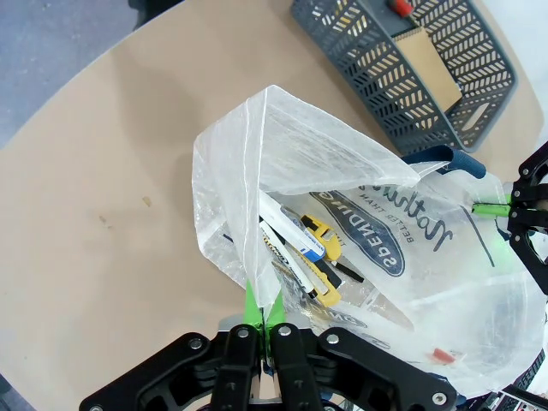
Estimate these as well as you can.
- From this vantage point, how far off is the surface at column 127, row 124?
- It's roughly 13.1 inches from the lens.
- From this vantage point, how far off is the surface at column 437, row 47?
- It's roughly 17.0 inches from the lens.
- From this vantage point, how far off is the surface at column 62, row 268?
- It's roughly 12.5 inches from the lens.
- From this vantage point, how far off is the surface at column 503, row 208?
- It's roughly 7.7 inches from the lens.
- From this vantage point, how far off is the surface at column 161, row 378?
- It's roughly 3.1 inches from the lens.
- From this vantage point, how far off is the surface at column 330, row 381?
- It's roughly 3.8 inches from the lens.
